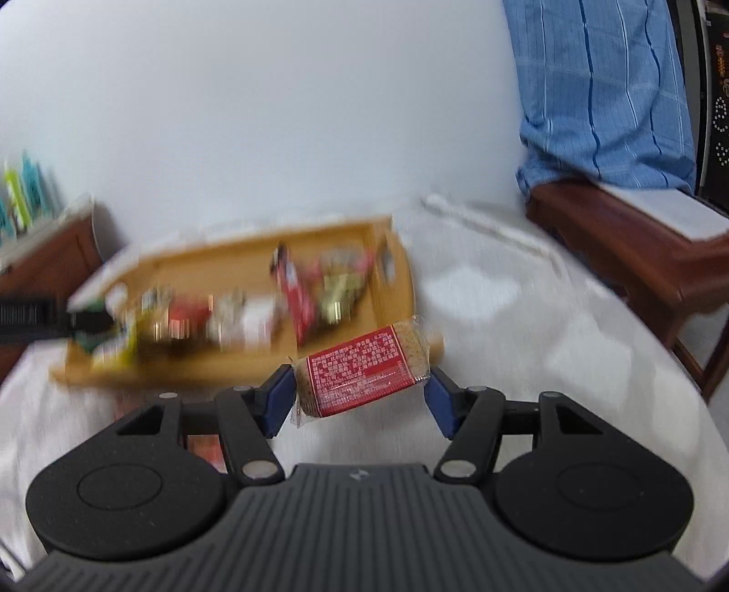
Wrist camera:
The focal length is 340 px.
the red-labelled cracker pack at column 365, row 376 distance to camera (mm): 140
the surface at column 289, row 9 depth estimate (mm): 449
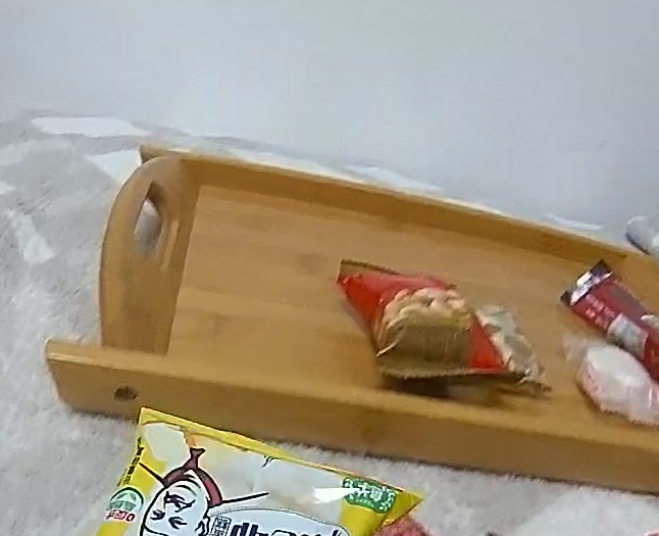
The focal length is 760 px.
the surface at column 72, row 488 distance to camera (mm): 241
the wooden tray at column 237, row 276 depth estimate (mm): 382
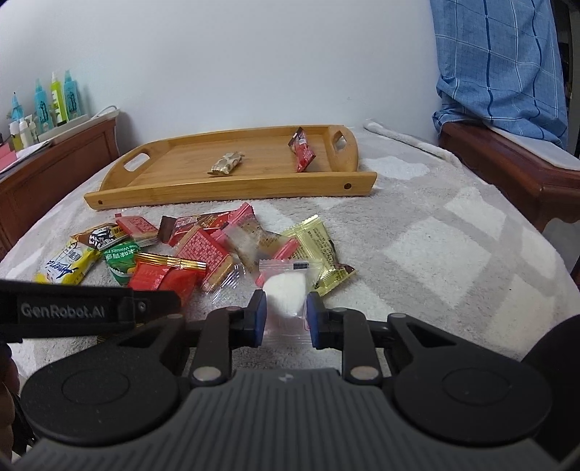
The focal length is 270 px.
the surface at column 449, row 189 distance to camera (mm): 306
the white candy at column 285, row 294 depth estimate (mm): 144
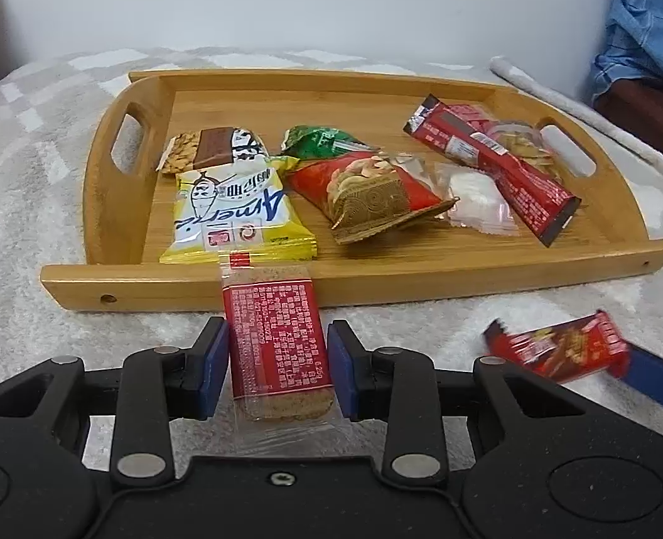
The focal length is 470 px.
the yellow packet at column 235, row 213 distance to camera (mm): 229
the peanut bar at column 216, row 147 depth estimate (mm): 279
